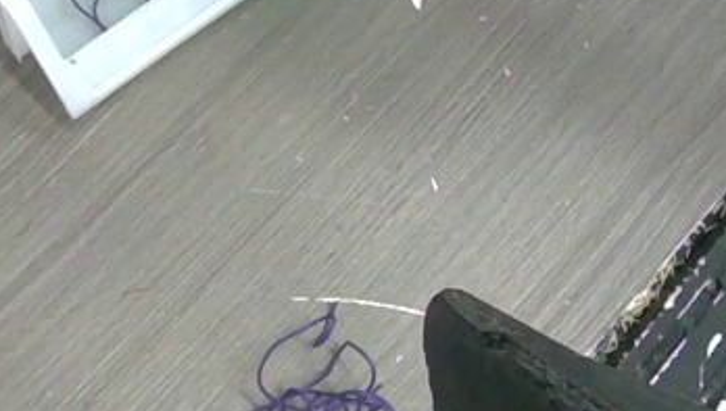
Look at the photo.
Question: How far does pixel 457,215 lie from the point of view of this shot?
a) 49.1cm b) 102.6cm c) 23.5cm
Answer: a) 49.1cm

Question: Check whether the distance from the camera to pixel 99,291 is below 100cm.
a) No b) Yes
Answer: b) Yes

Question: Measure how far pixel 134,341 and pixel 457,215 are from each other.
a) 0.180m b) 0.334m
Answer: a) 0.180m

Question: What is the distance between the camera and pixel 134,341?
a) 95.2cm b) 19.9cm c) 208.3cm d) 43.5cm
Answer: d) 43.5cm

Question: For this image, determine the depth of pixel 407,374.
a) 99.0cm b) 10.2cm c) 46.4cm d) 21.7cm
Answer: c) 46.4cm

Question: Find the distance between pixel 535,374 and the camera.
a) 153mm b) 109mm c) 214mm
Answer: b) 109mm

